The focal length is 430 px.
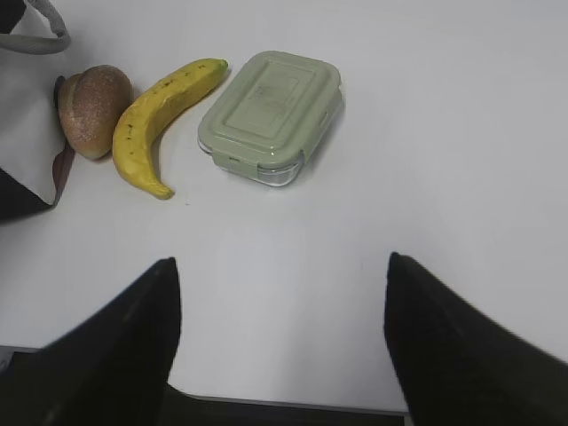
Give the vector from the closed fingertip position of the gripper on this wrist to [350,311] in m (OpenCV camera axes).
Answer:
(0.052, 0.066, 0.227)

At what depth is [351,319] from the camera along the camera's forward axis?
0.344m

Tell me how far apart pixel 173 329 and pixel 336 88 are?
0.345 m

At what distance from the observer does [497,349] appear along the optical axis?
0.076m

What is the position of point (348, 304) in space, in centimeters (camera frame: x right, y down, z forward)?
(5.0, 8.7, 35.1)

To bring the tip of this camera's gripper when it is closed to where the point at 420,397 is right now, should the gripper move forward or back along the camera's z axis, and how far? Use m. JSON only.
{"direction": "back", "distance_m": 0.024}

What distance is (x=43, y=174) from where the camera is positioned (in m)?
0.430

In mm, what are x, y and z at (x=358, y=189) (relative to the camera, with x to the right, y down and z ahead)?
(68, -7, 413)

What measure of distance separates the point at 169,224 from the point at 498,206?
0.299m

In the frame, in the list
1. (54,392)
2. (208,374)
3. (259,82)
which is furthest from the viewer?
(259,82)

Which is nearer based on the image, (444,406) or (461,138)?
(444,406)

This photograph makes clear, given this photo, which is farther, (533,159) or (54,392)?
(533,159)

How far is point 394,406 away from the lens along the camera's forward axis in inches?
12.12

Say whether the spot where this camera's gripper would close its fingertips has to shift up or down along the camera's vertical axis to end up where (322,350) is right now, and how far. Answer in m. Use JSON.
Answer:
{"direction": "down", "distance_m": 0.091}

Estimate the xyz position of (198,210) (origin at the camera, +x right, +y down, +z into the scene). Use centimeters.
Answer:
(-8.4, 1.3, 41.7)

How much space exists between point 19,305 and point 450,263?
1.206ft

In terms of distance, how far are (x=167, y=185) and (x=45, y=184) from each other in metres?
0.116

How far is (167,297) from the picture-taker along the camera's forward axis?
0.106m

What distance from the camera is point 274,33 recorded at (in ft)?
1.847

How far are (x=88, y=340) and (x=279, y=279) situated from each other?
0.967 feet

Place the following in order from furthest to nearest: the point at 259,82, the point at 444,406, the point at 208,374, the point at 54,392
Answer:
the point at 259,82, the point at 208,374, the point at 444,406, the point at 54,392

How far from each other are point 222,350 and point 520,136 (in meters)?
0.344

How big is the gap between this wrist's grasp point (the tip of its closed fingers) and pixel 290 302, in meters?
0.244

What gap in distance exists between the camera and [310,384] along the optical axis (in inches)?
12.62

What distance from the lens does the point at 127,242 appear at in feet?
1.326

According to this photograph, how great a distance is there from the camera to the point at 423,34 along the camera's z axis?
1.757 ft
